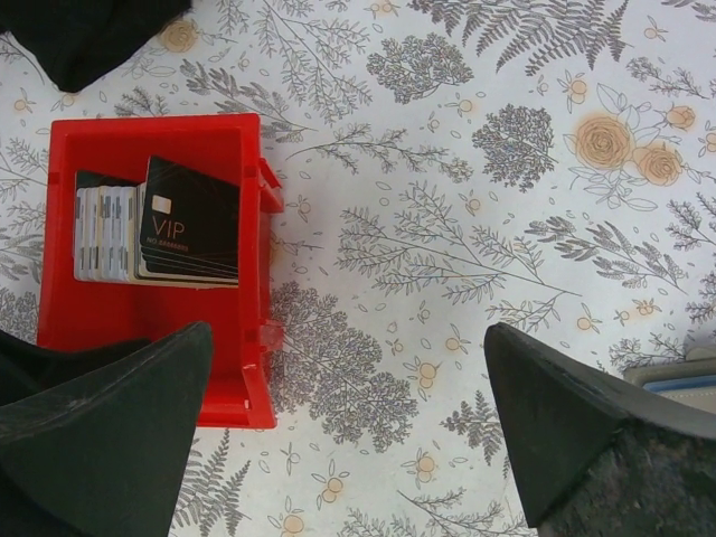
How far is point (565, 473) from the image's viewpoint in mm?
95

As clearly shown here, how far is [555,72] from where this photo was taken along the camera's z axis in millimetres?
347

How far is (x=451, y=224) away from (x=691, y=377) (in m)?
0.181

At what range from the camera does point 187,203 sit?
0.281 m

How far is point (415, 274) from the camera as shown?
1.082 feet

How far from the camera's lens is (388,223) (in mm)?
335

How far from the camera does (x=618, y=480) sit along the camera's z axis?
7.7cm

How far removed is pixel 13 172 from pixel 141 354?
1.064 ft

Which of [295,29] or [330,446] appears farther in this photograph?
[295,29]

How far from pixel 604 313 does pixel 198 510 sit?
29.8 cm

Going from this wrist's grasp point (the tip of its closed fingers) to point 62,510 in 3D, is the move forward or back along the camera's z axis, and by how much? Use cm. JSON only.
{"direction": "back", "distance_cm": 7.6}

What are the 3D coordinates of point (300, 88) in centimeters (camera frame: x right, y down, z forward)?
(-4.2, -13.0, 35.1)

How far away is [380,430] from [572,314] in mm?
148

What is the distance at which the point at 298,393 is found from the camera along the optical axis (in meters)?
0.321

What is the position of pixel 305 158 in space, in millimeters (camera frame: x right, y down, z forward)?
(-37, -78, 344)

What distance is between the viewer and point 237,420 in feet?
0.936

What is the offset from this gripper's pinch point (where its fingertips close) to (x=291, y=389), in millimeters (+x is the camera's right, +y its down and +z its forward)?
(-41, 61, 172)

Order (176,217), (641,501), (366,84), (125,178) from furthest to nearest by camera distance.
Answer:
(366,84)
(125,178)
(176,217)
(641,501)

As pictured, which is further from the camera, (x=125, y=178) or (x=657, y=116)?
(x=657, y=116)

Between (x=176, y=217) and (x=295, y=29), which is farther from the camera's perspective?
(x=295, y=29)

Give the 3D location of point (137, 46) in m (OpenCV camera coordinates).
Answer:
(-0.165, -0.165, 0.356)

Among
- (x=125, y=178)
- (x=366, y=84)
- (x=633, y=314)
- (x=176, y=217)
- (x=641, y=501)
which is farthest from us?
(x=366, y=84)

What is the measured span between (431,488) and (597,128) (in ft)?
0.887

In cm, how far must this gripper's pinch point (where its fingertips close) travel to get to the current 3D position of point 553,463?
6.9

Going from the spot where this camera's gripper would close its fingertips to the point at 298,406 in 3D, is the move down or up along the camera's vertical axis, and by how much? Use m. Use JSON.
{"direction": "down", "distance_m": 0.072}

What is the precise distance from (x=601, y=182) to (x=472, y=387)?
16.6 centimetres

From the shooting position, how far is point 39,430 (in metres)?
0.068
